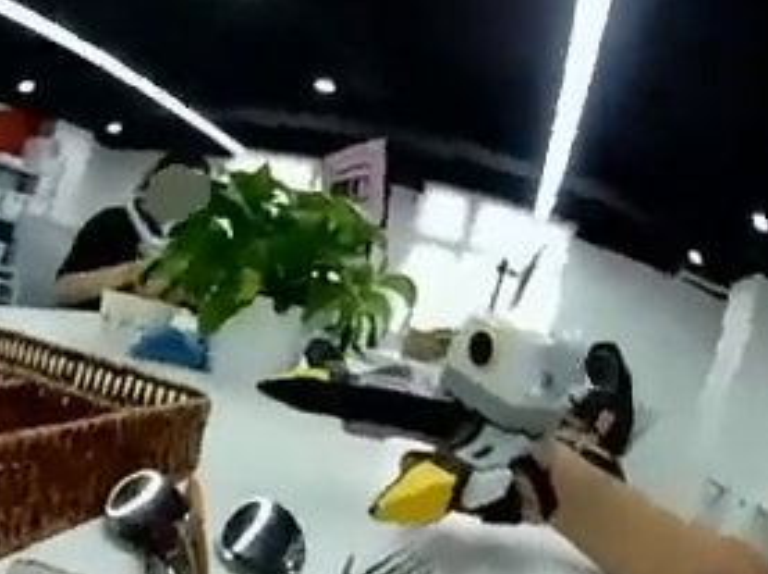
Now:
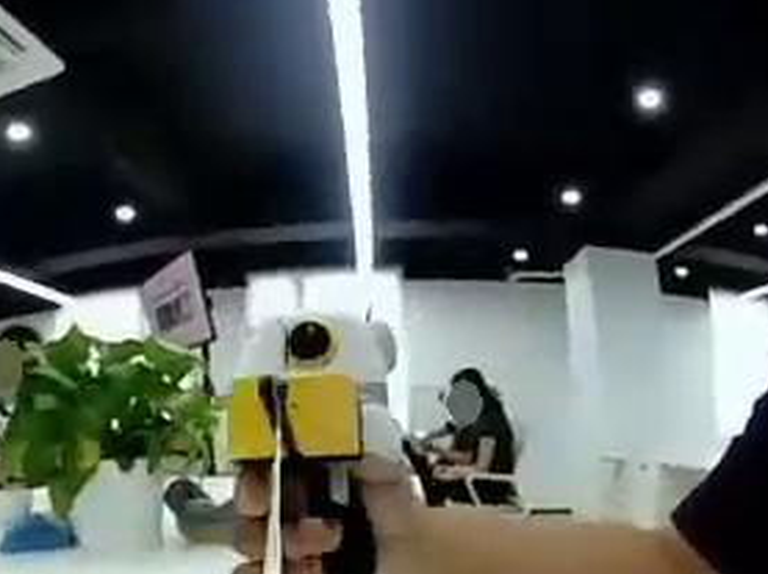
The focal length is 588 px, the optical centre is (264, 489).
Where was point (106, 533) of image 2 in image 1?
[240, 366]
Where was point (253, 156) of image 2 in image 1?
[466, 70]
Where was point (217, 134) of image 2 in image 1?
[436, 38]
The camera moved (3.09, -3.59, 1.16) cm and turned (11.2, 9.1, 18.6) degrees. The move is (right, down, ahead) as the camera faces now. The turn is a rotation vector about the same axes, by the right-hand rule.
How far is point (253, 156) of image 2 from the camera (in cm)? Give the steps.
Same point in image 1: (466, 70)
Lens distortion: too large to triangulate
Depth by eye ≈ 290.8 cm
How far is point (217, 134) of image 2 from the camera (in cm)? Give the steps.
Same point in image 1: (436, 38)
Lens distortion: too large to triangulate
Depth by eye ≈ 266.5 cm
